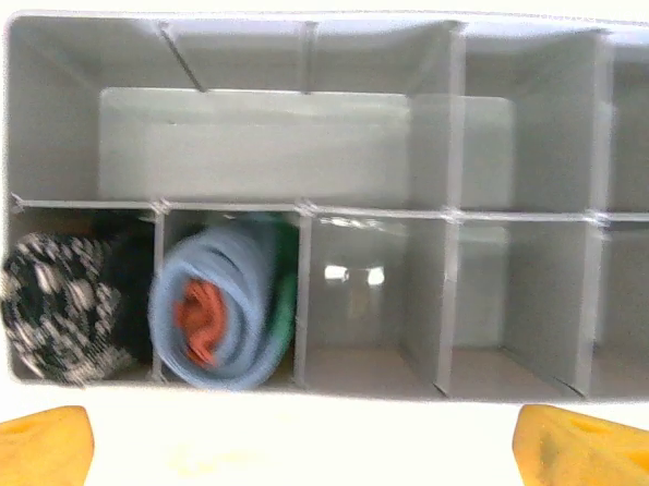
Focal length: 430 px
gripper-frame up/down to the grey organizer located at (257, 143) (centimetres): up: 2.8
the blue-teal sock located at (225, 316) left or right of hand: left
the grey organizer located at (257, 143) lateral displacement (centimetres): left: 2.5
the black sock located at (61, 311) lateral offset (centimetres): left: 9.2
